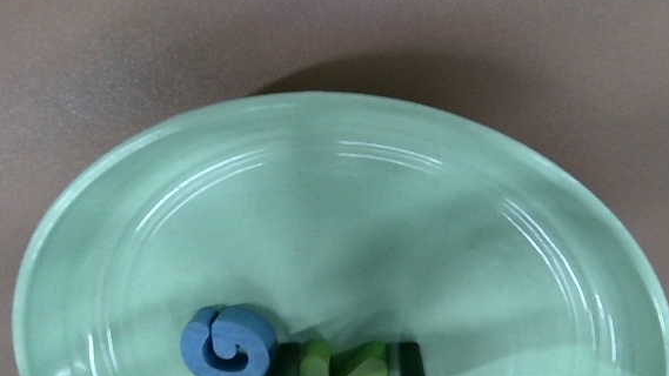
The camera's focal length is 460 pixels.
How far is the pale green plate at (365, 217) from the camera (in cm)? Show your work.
True size: about 17.2 cm
Edge pixels: (21, 267), (661, 292)
Size in pixels = sqrt((661 - 21)^2 + (292 - 267)^2) = 640 px
Distance from the camera = focal length * true size / size in pixels = 460 * 17.2 / 640 = 12.4 cm
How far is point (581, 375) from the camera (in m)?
0.149
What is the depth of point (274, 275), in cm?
14.7
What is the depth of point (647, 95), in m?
0.119
